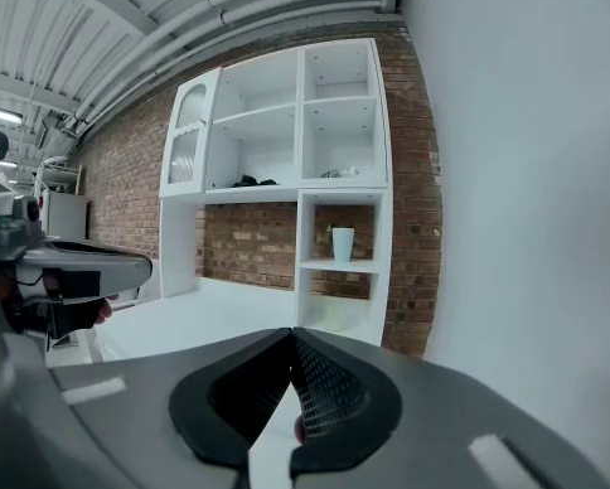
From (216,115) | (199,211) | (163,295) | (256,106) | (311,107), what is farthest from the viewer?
(199,211)

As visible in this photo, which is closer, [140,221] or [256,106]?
[256,106]

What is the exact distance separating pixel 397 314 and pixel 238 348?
0.988m

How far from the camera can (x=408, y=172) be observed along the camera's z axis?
0.843 m

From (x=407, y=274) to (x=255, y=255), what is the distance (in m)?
0.796

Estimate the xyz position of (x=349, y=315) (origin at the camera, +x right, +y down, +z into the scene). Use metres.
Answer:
(0.196, 0.309, 0.793)

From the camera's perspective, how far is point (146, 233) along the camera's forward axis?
126.9cm

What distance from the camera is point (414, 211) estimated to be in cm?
84.7

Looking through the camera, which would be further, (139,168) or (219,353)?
(139,168)

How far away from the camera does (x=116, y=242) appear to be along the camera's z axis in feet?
4.607

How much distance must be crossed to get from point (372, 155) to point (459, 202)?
426mm

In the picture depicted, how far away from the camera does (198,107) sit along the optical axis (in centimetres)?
72.1

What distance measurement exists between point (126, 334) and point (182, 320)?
0.714 ft

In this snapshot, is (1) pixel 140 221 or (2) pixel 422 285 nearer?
(2) pixel 422 285

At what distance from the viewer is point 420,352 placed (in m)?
0.854

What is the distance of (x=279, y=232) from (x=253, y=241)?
15.7 cm

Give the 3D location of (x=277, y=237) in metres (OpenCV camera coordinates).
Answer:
(-0.143, -0.037, 0.996)

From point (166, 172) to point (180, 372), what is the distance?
1.034m

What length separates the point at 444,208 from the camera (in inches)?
31.56

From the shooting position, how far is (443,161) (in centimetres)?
78.0

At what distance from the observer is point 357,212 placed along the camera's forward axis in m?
0.896

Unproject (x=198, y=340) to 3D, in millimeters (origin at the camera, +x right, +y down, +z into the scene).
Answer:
(-342, 316, 527)

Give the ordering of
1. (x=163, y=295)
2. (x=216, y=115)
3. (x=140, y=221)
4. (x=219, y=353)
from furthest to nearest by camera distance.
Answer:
(x=140, y=221) > (x=163, y=295) > (x=216, y=115) > (x=219, y=353)
